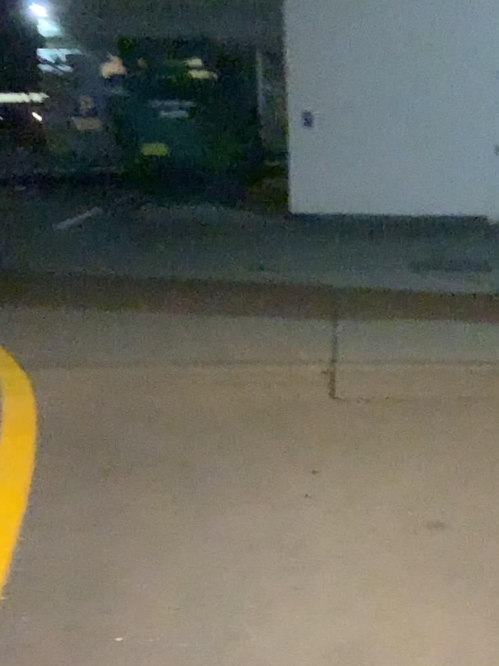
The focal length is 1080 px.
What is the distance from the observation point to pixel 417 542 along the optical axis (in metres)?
3.58

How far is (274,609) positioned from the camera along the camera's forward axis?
3147 millimetres

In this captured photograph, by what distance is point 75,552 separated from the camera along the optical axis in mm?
3593

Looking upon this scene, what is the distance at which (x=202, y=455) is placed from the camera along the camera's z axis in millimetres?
4547

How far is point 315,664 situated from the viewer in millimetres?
2822

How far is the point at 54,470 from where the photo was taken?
173 inches
